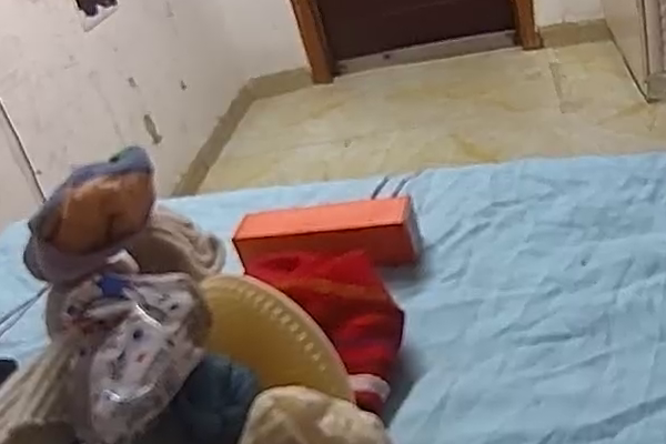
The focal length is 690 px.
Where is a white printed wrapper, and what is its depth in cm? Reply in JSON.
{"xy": [134, 357], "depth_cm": 20.2}
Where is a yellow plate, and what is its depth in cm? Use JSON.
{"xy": [273, 335], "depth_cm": 22.2}
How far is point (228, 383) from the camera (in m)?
0.224
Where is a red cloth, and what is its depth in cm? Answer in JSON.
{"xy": [339, 300], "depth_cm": 27.6}
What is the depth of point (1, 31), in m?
1.299
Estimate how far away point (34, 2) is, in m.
1.421
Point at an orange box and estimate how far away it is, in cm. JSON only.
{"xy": [328, 234], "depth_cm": 32.5}
